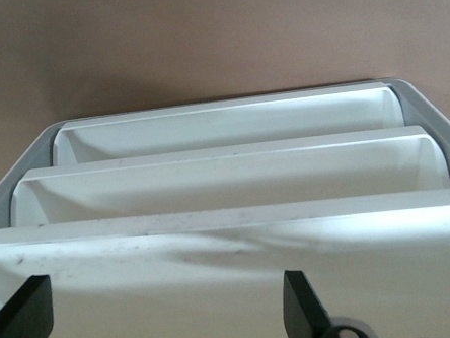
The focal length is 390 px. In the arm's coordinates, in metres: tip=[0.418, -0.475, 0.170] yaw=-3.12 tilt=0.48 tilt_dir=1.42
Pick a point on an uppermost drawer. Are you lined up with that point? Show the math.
Uppermost drawer: pixel (221, 256)
Spot straight below the gripper: (174, 251)
Error right in the picture: about 0.021 m
Error up in the picture: about -0.001 m
Picture right, in the arm's axes = (cos(yaw), sin(yaw)) = (cos(-3.12), sin(-3.12)) = (-1.000, -0.022)
Picture up, in the arm's axes = (-sin(yaw), cos(yaw)) = (0.022, -1.000)
Move = error right * picture right + error up * picture up = 0.021 * (-1.000, -0.022) + (-0.001) * (0.022, -1.000) = (-0.021, 0.001) m
Goal = tip + move = (0.418, -0.475) + (-0.021, 0.001) = (0.397, -0.474) m
Length of the move = sqrt((-0.021)^2 + 0.001^2) = 0.021 m
Lined up (within 0.02 m)? 0.021 >= 0.02, so no
